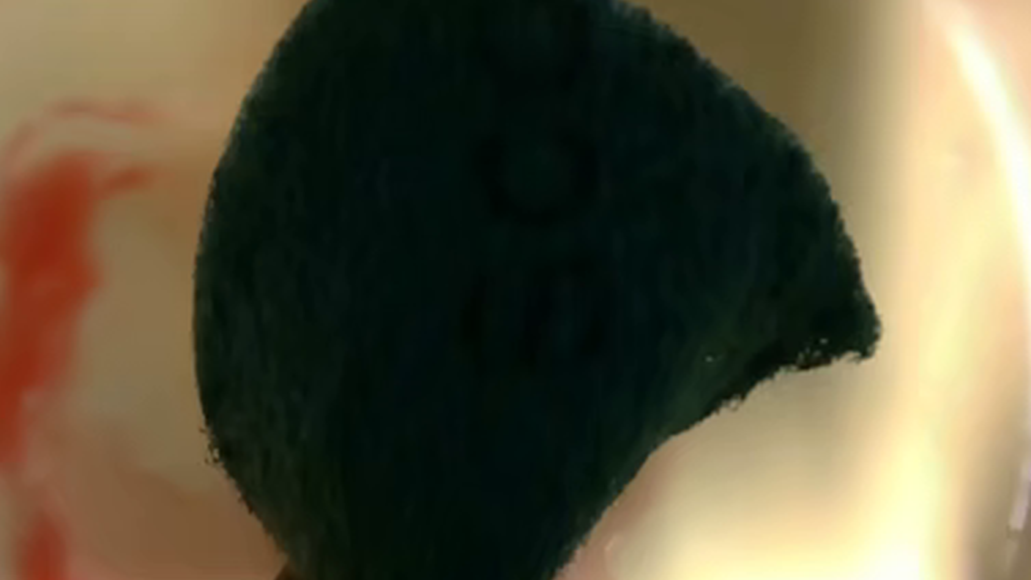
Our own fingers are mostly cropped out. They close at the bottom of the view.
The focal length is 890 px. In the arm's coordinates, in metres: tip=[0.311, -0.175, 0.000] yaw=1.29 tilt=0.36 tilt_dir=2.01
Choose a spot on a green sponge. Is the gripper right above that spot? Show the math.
Green sponge: pixel (531, 255)
Where the gripper would land: (377, 542)
Offset right in the picture ~ 0.003 m
Offset up in the picture ~ 0.038 m
Picture right, in the arm's axes = (cos(yaw), sin(yaw)) = (cos(1.29), sin(1.29)) = (0.277, 0.961)
Picture up, in the arm's axes = (-sin(yaw), cos(yaw)) = (-0.961, 0.277)
Move = offset right * picture right + offset up * picture up = 0.003 * (0.277, 0.961) + 0.038 * (-0.961, 0.277) = (-0.036, 0.013) m
Goal = tip + move = (0.311, -0.175) + (-0.036, 0.013) = (0.275, -0.162) m
Length of the move = sqrt((-0.036)**2 + 0.013**2) = 0.038 m
Lined up (within 0.02 m)? 0.038 >= 0.02, so no
